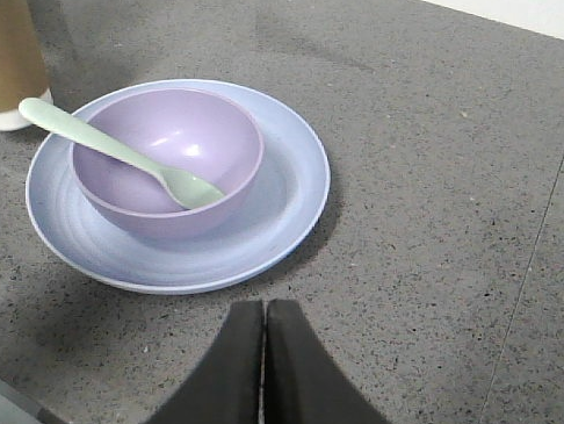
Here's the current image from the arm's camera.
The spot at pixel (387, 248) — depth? 416 millimetres.
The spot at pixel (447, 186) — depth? 465 millimetres.
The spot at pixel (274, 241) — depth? 403 millimetres.
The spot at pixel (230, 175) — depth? 437 millimetres.
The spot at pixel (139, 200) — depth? 427 millimetres.
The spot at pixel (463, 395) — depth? 344 millimetres.
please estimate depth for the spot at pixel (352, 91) 549 millimetres.
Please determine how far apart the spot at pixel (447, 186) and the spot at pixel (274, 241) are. 156 millimetres.
